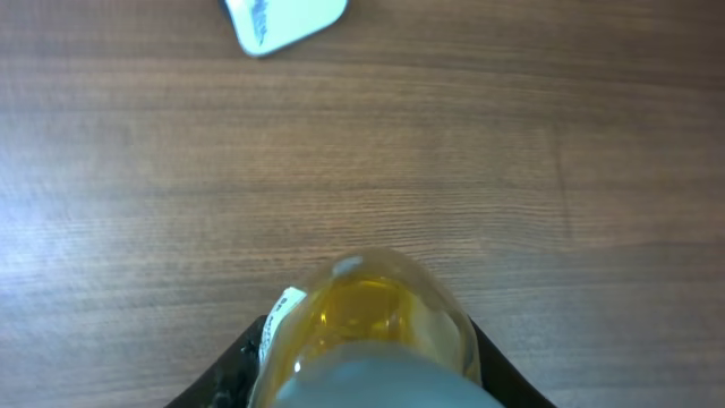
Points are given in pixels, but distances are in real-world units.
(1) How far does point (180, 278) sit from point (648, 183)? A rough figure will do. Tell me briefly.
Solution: roughly 0.36 m
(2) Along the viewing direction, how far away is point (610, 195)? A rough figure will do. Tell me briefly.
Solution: Approximately 0.29 m.
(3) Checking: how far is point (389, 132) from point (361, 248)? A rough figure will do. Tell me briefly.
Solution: My estimate is 0.09 m.
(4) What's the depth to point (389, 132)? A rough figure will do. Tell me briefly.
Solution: Approximately 0.27 m.
